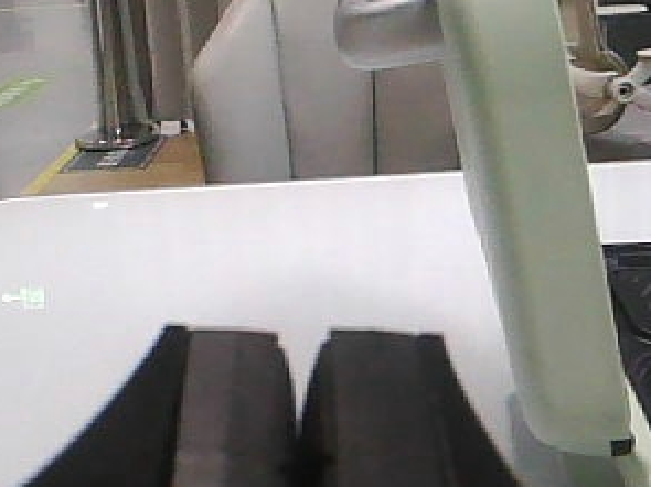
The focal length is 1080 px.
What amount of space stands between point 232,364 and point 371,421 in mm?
17

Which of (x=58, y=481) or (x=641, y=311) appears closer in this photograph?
(x=58, y=481)

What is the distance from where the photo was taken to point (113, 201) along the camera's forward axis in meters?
0.933

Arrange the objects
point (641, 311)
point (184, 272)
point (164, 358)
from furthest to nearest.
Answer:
point (184, 272)
point (641, 311)
point (164, 358)

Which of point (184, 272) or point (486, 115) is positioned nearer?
point (486, 115)

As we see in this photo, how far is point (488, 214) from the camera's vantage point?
34.0 centimetres

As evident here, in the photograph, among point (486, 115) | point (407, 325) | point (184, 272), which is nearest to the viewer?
point (486, 115)

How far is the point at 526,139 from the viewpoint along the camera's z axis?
1.048ft

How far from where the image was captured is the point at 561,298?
0.335 metres

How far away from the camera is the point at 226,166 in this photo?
1408 mm

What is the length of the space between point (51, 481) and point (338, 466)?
0.023m

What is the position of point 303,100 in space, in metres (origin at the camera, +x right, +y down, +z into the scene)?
(-0.030, -0.198, 1.491)

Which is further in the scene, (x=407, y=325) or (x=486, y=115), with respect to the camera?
(x=407, y=325)

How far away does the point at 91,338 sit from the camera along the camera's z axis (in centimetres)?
66.8

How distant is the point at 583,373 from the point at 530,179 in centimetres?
6.5

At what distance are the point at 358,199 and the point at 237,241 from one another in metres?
0.126

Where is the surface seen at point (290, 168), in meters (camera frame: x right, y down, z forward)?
(-0.049, -0.105, 1.511)

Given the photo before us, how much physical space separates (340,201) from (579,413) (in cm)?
55.2

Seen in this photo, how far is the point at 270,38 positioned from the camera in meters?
1.450

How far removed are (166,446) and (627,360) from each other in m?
0.410

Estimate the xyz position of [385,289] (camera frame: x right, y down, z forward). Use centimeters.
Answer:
(3.9, 3.0, 70.9)

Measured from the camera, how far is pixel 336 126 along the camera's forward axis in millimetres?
1516

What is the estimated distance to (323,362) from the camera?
0.354ft
